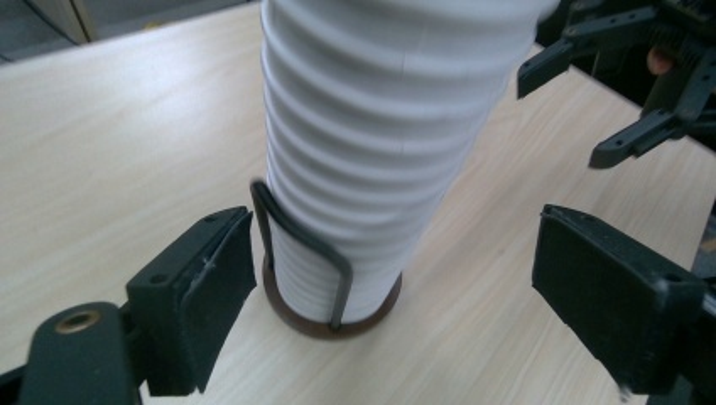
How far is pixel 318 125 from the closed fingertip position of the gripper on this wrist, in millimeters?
41

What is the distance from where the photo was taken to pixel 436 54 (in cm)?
9.9

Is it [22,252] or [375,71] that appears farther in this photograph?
[22,252]

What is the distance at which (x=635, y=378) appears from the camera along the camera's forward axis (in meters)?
0.068

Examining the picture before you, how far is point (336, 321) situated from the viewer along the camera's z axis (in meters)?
0.242

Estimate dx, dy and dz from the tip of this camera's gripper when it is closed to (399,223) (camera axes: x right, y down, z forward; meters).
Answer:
(0.009, 0.002, 0.055)

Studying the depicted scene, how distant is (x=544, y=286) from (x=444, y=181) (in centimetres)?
7.2

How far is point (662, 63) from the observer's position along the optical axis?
0.758 feet

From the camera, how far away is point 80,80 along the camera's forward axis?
0.357 m

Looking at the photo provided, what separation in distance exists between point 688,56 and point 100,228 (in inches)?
16.05

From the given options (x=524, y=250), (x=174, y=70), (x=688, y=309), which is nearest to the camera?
(x=688, y=309)

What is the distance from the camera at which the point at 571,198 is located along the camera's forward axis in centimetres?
40.3

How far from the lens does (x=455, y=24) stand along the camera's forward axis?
9.2 centimetres

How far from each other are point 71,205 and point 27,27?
1402 mm

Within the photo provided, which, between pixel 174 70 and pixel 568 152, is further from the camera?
pixel 568 152

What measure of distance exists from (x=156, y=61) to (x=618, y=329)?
0.456 meters

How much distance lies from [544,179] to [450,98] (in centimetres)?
35.0

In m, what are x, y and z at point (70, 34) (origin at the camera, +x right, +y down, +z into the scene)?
(-0.988, -0.577, 1.246)

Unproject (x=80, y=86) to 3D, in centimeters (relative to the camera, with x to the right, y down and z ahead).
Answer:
(-27.0, -11.3, 35.2)

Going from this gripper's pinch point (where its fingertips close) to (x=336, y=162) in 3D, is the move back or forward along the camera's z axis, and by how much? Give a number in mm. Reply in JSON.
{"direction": "forward", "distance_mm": 19}

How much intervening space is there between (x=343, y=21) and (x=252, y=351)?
0.751 feet

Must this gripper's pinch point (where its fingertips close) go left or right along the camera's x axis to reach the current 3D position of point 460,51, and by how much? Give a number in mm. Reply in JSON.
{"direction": "right", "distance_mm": 18}

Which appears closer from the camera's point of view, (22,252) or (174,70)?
(22,252)

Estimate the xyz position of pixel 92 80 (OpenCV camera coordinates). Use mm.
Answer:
(-264, -122, 360)

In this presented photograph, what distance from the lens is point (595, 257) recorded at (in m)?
0.074

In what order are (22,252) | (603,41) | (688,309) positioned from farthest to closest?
(22,252), (603,41), (688,309)

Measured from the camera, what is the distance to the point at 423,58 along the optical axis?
10.0 centimetres
